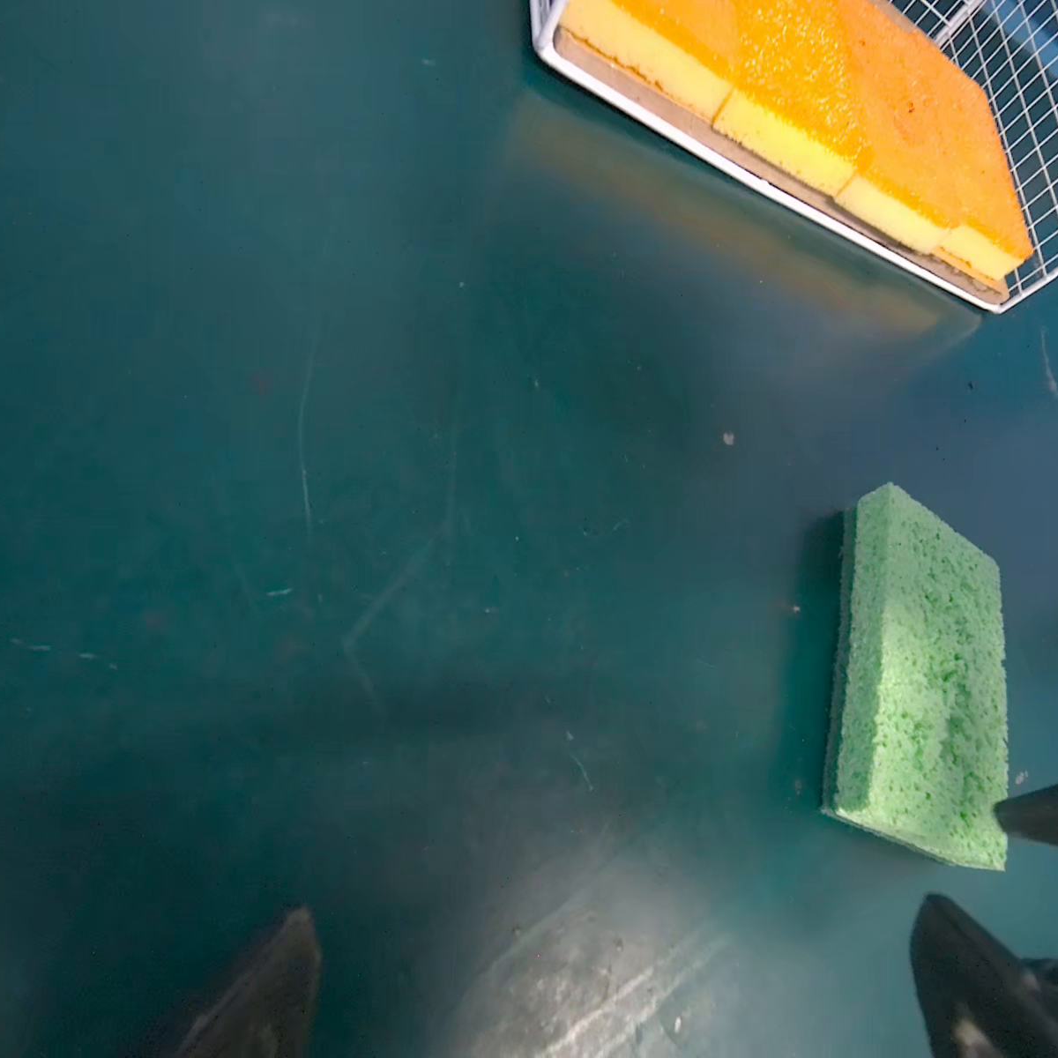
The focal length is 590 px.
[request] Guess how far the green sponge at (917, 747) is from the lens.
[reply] approx. 19.2 centimeters
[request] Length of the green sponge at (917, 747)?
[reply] approx. 11.1 centimeters
